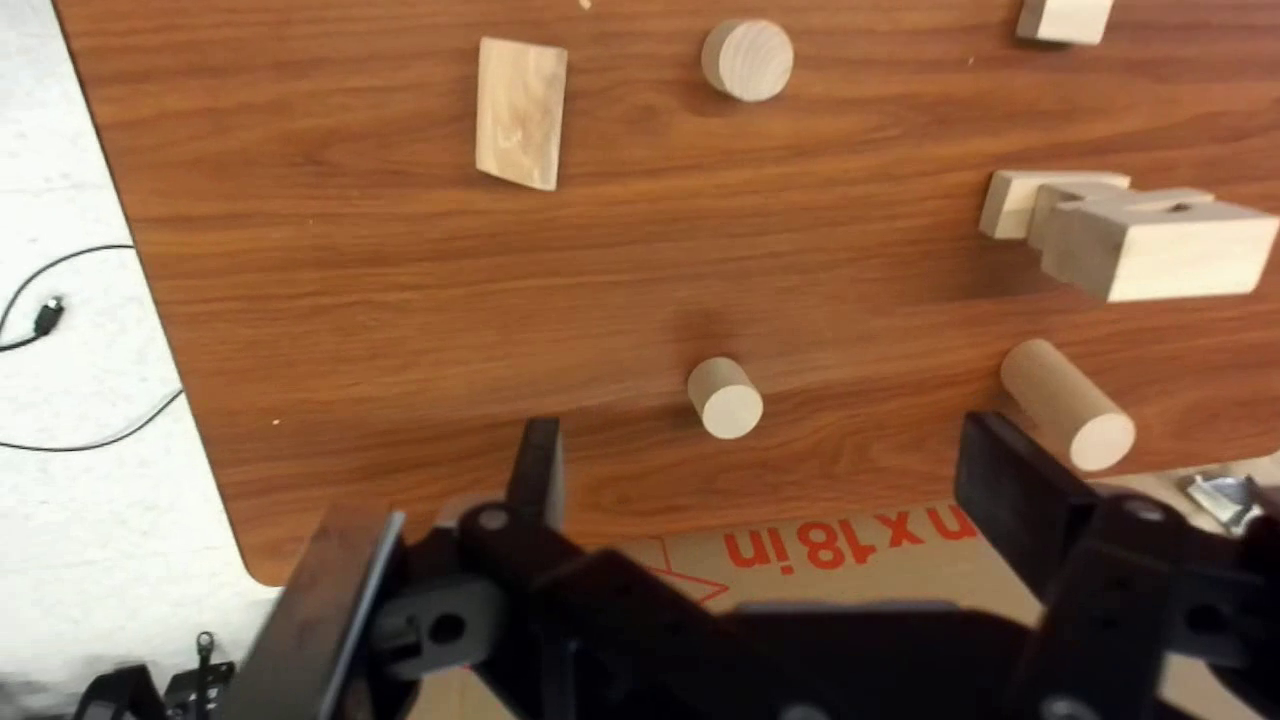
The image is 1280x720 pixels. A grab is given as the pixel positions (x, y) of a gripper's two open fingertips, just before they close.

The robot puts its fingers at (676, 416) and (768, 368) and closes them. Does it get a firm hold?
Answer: Yes

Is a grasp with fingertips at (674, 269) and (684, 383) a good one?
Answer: No

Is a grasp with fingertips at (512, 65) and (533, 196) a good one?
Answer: No

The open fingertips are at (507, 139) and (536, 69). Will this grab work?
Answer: No

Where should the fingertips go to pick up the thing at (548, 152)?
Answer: [[451, 100], [587, 118]]

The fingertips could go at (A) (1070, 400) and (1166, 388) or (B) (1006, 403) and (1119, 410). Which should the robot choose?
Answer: B

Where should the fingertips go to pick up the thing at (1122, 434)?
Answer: [[1002, 414], [1120, 399]]

